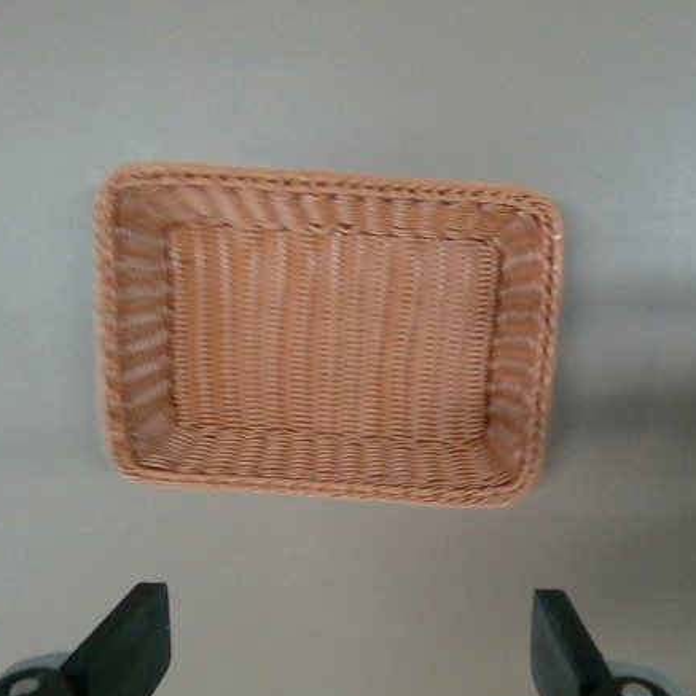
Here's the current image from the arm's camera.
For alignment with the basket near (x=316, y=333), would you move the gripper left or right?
left

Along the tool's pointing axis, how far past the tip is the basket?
368 mm

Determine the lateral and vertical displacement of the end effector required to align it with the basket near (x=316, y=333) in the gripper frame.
left by 53 mm; up by 77 mm

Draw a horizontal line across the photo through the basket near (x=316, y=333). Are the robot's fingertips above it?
no

